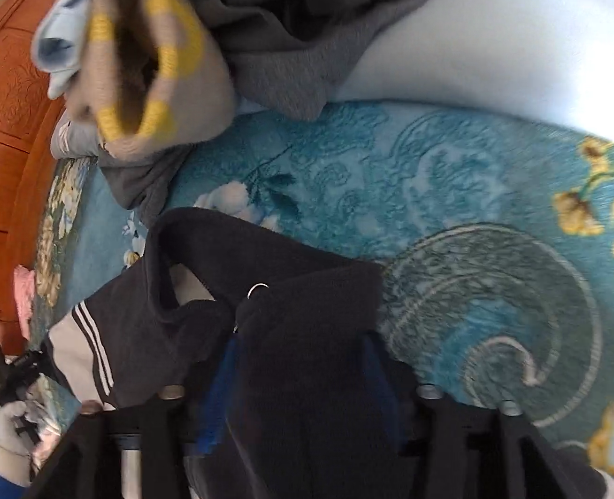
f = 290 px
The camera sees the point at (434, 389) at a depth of 3 inches.
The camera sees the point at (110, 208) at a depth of 13 inches.
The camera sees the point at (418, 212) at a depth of 5 inches.
